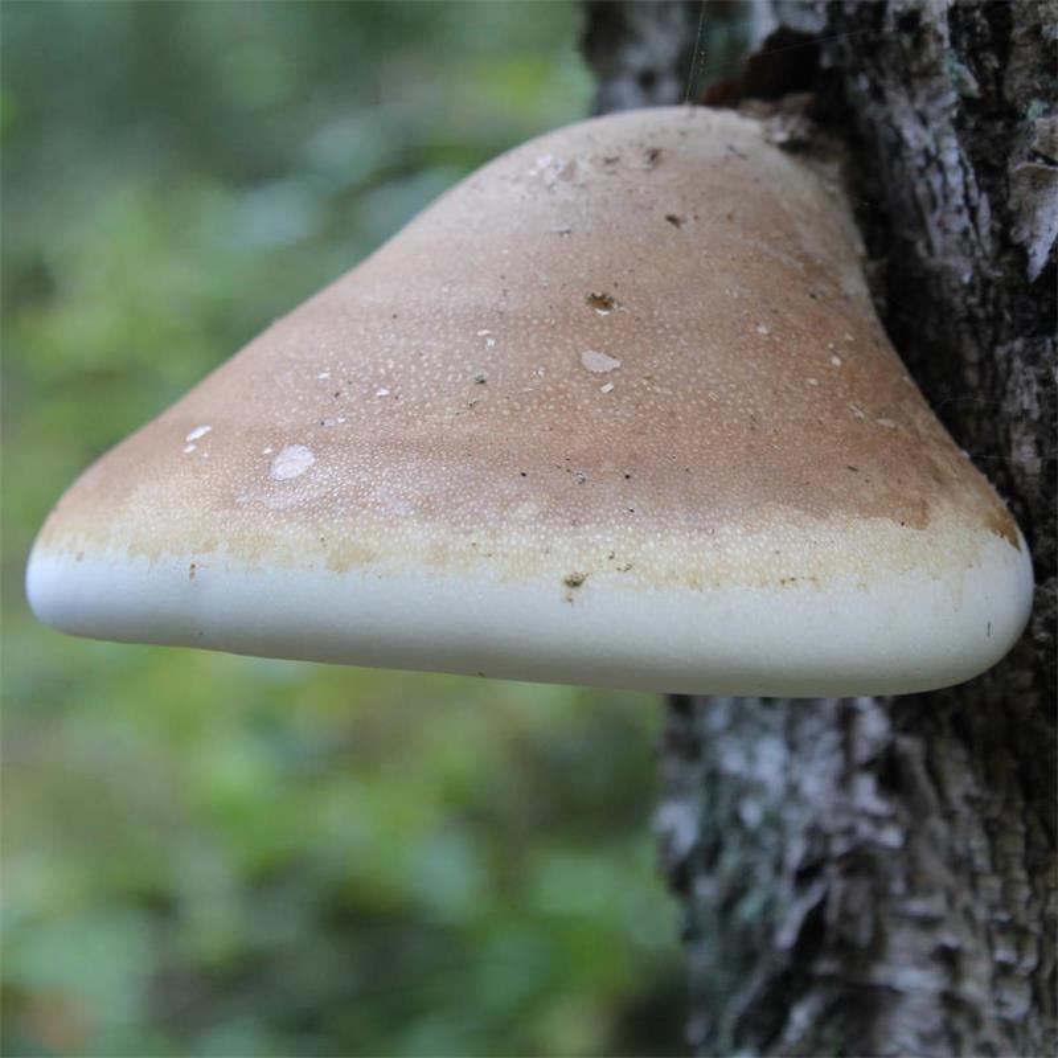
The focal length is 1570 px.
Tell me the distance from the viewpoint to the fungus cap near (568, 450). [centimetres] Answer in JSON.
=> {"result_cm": 20.9}
